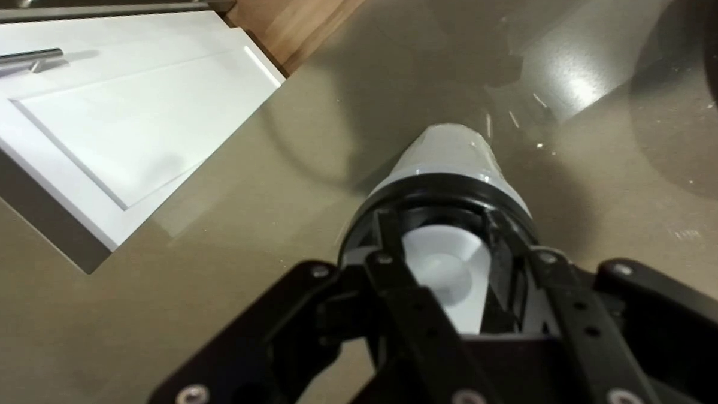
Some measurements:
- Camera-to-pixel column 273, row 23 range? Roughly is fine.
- It's 1111 millimetres away.
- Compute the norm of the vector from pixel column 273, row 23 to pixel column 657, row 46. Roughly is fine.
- Around 988 millimetres, point to point.
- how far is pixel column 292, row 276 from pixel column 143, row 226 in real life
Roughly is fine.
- It comes to 357 millimetres.
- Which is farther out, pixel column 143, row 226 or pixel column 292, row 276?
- Probably pixel column 143, row 226.
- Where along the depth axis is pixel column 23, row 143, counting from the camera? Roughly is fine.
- Depth: 419 millimetres.
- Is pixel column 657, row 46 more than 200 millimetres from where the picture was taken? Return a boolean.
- true
